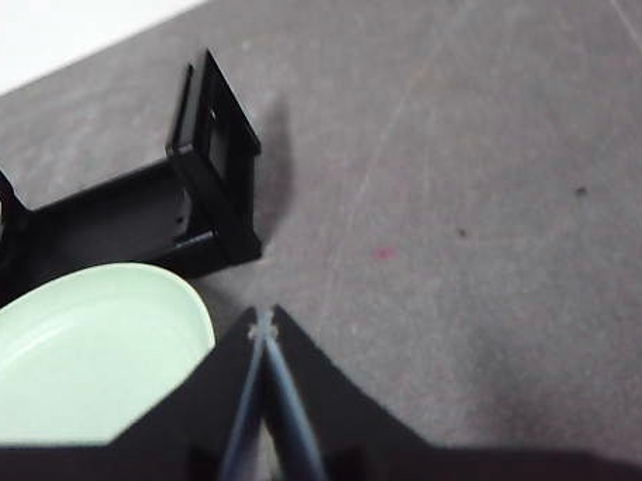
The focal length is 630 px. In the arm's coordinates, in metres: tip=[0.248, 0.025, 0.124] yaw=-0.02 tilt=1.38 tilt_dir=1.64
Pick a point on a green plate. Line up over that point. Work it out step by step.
Green plate: at (42, 393)
Going straight down, the gripper lands: below the image
Offset right in the image: about -0.175 m
Offset up in the image: about 0.128 m
Image right, in the arm's axes = (cos(yaw), sin(yaw)) = (cos(-0.02), sin(-0.02)) = (1.000, -0.020)
Image up, in the arm's axes = (-sin(yaw), cos(yaw)) = (0.020, 1.000)
Move = offset right * image right + offset up * image up = -0.175 * (1.000, -0.020) + 0.128 * (0.020, 1.000) = (-0.172, 0.132) m
New position = tip + move = (0.248, 0.025) + (-0.172, 0.132) = (0.076, 0.157) m
Distance to move = sqrt((-0.172)^2 + 0.132^2) = 0.217 m
Lined up already (within 0.02 m)? 0.217 >= 0.02, so no
